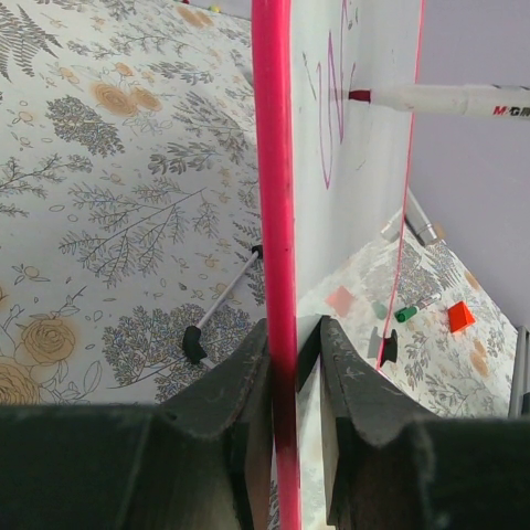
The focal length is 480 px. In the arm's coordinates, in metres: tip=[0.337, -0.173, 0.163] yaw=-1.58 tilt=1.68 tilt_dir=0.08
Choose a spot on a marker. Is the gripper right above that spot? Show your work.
Marker: pixel (526, 104)
Spot straight below the gripper: (295, 329)
Error right in the picture ≈ 0.019 m
Error up in the picture ≈ 0.041 m
Picture right, in the arm's axes = (cos(yaw), sin(yaw)) = (cos(-1.58), sin(-1.58)) = (-0.009, -1.000)
Picture up, in the arm's axes = (-sin(yaw), cos(yaw)) = (1.000, -0.009)
Move = error right · picture right + error up · picture up = 0.019 · (-0.009, -1.000) + 0.041 · (1.000, -0.009) = (0.041, -0.019) m
Goal = tip + move = (0.337, -0.173) + (0.041, -0.019) = (0.378, -0.192) m
Length of the move = √(0.041² + (-0.019)²) = 0.045 m
Lined up (within 0.02 m)? 0.045 ≥ 0.02, so no
